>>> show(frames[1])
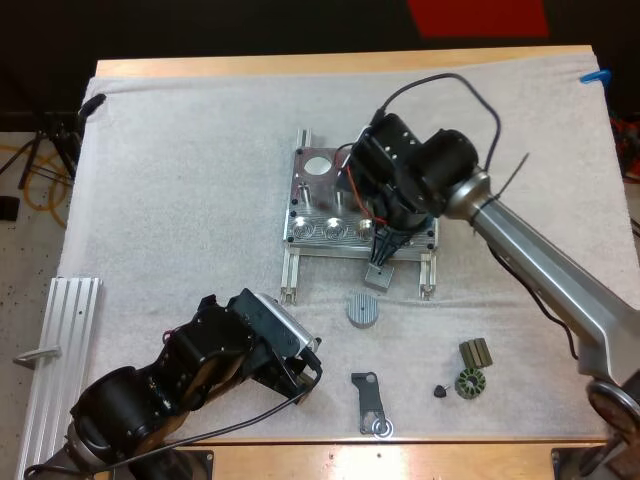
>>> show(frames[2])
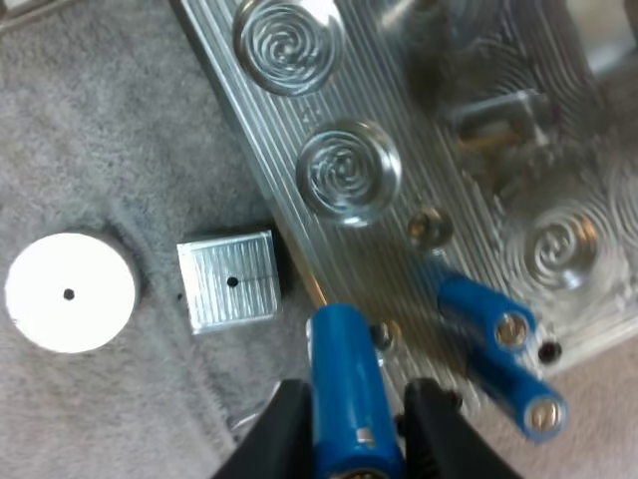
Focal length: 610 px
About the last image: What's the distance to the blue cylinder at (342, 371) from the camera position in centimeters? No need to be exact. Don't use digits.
thirteen centimetres
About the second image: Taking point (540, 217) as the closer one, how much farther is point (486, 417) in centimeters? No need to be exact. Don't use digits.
seven centimetres
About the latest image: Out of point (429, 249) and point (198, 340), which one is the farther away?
point (198, 340)
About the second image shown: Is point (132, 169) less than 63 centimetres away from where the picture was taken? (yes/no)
yes
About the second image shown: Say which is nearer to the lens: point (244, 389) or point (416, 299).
point (416, 299)
